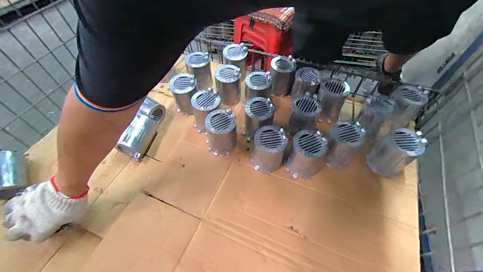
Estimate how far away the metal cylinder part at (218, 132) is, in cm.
65.8
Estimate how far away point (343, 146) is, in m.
0.587
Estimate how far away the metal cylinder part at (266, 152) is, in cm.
62.4
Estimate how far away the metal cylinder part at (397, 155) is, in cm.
59.7
